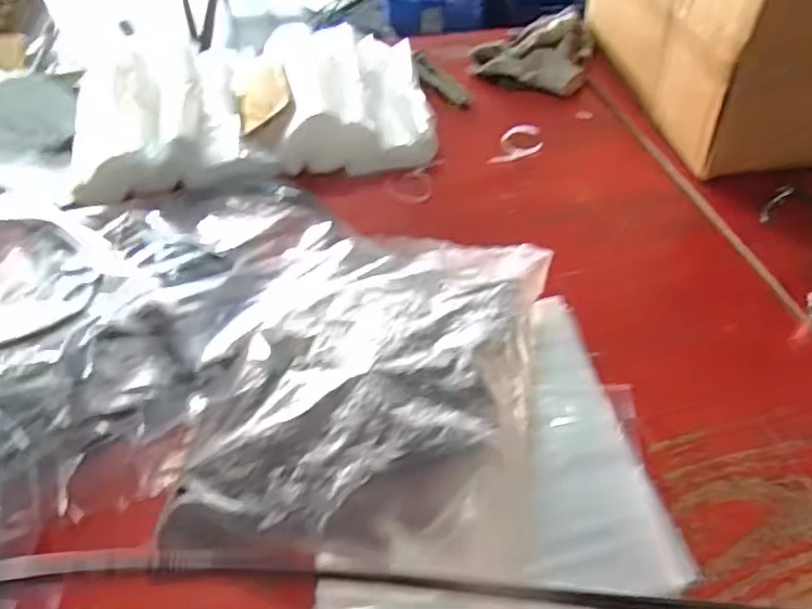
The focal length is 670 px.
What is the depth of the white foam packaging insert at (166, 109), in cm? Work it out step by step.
Endpoints: (73, 121), (240, 121)
Real size ~ 21.8 cm
Size in pixels = 240 - 73 = 167 px
Distance = focal length * real size / size in pixels = 670 * 21.8 / 167 = 87.5 cm
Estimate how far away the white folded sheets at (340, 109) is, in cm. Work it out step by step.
Endpoints: (274, 148), (438, 148)
Real size ~ 22.8 cm
Size in pixels = 438 - 274 = 164 px
Distance = focal length * real size / size in pixels = 670 * 22.8 / 164 = 93.1 cm
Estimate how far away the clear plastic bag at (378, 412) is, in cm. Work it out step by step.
Endpoints: (159, 546), (551, 254)
Real size ~ 44.3 cm
Size in pixels = sqrt((551 - 159)**2 + (546 - 254)**2) = 489 px
Distance = focal length * real size / size in pixels = 670 * 44.3 / 489 = 60.7 cm
